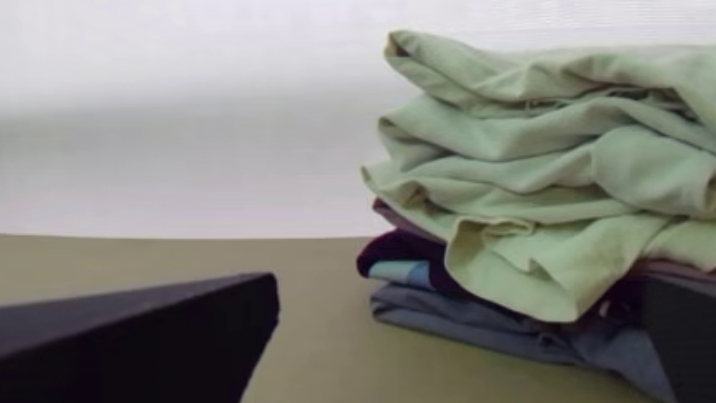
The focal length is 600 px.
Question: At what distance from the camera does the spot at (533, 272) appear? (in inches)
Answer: 13.0

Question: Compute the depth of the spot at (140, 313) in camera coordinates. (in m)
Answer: 0.072

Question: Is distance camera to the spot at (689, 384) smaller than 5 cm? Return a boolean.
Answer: false

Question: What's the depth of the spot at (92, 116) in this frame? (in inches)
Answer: 27.8

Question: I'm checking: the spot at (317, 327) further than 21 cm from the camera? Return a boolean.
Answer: true

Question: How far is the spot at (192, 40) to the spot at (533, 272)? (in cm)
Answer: 48.8

